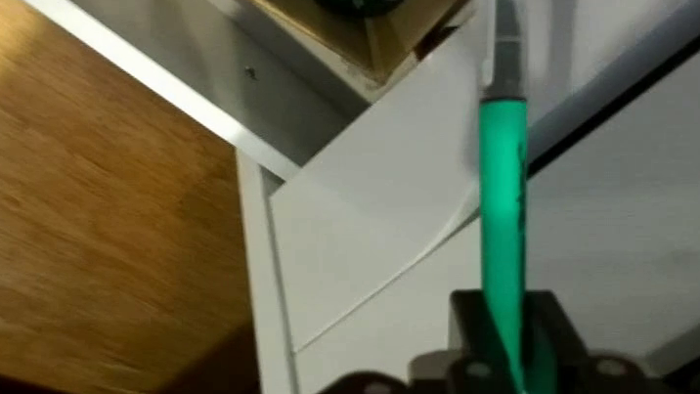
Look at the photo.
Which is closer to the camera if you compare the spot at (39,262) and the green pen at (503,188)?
Pretty sure it's the green pen at (503,188).
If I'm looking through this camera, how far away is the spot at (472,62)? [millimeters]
About 307 mm.
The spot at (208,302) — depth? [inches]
That's 45 in.
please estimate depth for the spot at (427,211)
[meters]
Roughly 0.28 m.
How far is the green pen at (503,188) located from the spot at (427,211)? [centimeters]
Looks like 11 cm.
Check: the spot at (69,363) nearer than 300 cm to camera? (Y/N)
Y
